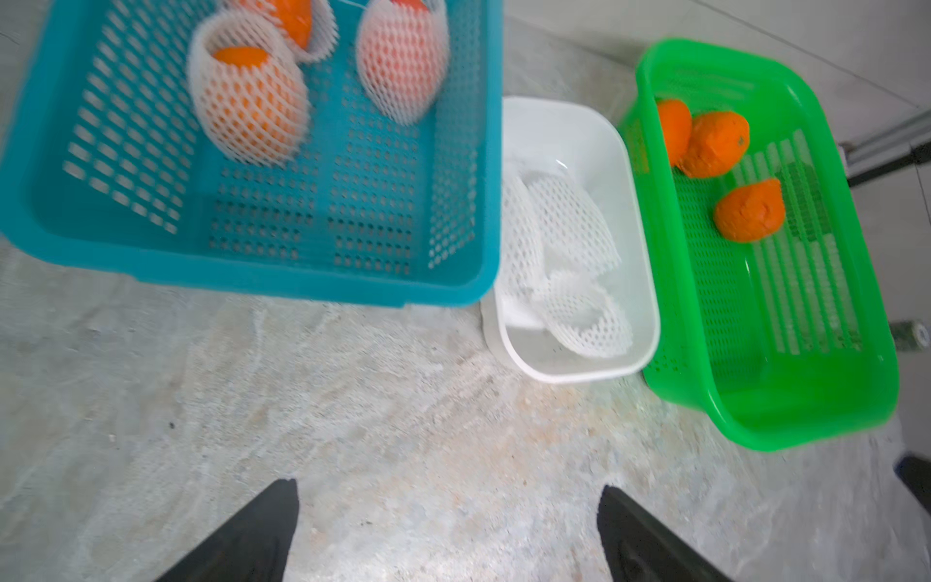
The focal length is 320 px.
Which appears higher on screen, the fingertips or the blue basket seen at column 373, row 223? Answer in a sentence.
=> The blue basket seen at column 373, row 223 is higher in the 2D image.
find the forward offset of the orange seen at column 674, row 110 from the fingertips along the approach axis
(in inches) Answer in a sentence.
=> Depth-wise, along the approach, the orange seen at column 674, row 110 lies in front of the fingers by 13.0 inches.
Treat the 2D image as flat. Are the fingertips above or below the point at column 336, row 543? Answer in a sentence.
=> The fingertips appear above the point at column 336, row 543 in the 2D image.
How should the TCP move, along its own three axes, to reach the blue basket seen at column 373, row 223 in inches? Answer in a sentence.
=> My fingers reach the blue basket once I move 2.9 inches left, 0.6 inches up and 9.4 inches forward.
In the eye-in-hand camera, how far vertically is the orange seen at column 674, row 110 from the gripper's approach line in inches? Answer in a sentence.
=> The TCP, moving up or down in the tool frame to center on the orange seen at column 674, row 110, needs to go 4.2 inches up.
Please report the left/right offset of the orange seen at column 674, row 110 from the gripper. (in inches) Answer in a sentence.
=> The left-right offset of the orange seen at column 674, row 110 with respect to the end effector is 9.2 inches right.
